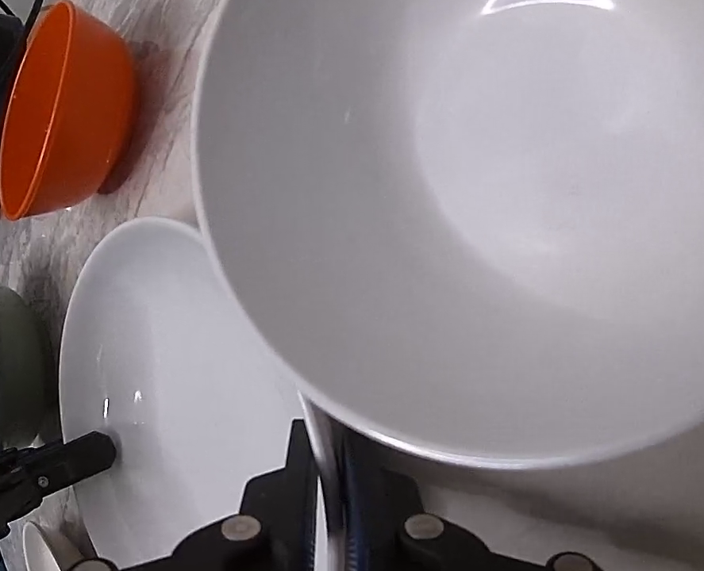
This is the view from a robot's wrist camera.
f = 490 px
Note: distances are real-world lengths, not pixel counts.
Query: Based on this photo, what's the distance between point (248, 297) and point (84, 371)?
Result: 166 millimeters
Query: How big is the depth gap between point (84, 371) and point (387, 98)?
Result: 93 millimeters
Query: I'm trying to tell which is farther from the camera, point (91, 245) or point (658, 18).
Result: point (91, 245)
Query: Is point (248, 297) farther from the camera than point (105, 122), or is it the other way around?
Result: point (105, 122)
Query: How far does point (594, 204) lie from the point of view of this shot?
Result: 90 millimeters
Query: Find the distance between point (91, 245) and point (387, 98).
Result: 206 millimeters
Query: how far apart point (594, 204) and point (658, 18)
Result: 44 millimeters
